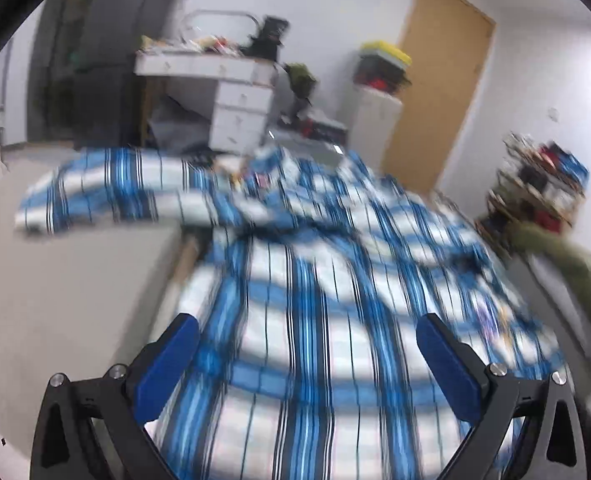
Q: Where in the image can you see the blue-and-white plaid shirt?
A: (307, 314)
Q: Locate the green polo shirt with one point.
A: I don't see the green polo shirt anywhere in the frame.
Q: Checking: how far is the white desk from my camera right now? Tell me briefly.
A: Estimated at 1316 mm.
